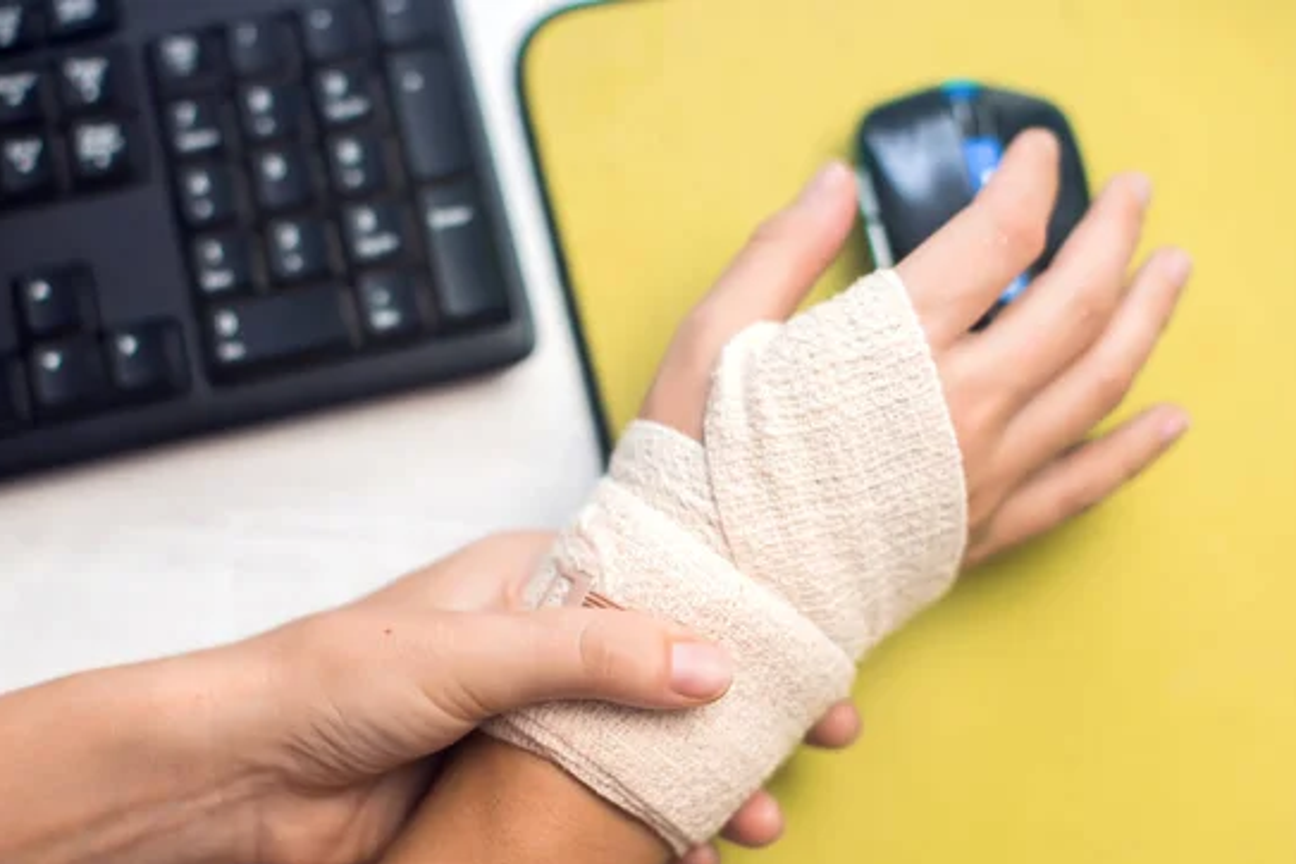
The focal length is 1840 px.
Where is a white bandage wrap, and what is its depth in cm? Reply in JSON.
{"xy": [764, 550], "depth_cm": 41.6}
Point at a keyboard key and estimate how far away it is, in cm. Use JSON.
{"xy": [280, 330], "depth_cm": 44.8}
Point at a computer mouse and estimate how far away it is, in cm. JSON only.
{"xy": [955, 165], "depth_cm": 46.4}
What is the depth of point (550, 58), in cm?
49.1
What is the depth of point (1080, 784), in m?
0.44
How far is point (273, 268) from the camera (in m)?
0.45
